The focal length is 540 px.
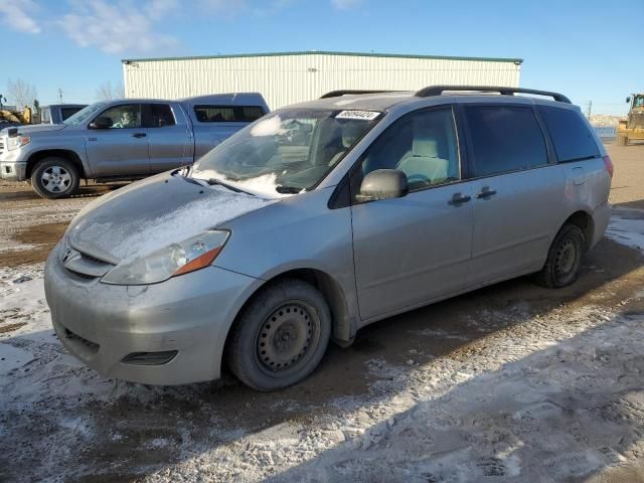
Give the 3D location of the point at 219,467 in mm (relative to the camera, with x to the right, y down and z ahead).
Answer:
(-479, 1060, 2557)

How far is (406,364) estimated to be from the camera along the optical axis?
3.58 metres

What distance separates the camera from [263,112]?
11.6 m

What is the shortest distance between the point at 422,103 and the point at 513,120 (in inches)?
41.5

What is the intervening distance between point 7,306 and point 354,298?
2.99 m

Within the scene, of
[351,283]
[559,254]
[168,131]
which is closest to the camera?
[351,283]

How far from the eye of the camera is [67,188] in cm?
1023

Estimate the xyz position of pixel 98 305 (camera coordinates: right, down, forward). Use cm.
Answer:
(-115, 33, 279)

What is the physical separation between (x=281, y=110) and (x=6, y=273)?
10.5 ft

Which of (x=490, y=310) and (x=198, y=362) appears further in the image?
(x=490, y=310)

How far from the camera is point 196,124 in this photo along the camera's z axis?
10.8m

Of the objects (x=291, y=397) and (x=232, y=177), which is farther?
(x=232, y=177)

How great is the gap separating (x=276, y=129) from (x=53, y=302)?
79.3 inches

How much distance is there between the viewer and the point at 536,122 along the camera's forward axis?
15.2ft

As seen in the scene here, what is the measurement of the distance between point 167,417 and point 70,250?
1.14 meters

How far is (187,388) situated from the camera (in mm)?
3260

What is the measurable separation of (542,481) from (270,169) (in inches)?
95.3

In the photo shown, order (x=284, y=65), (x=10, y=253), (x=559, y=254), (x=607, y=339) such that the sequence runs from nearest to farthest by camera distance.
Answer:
(x=607, y=339) → (x=559, y=254) → (x=10, y=253) → (x=284, y=65)

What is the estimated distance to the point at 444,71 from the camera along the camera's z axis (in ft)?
106

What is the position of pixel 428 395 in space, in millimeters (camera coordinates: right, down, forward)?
(619, 901, 3176)

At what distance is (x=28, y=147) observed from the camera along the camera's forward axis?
32.1 ft

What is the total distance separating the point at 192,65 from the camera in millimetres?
31484

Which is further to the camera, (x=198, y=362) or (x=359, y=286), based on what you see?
(x=359, y=286)
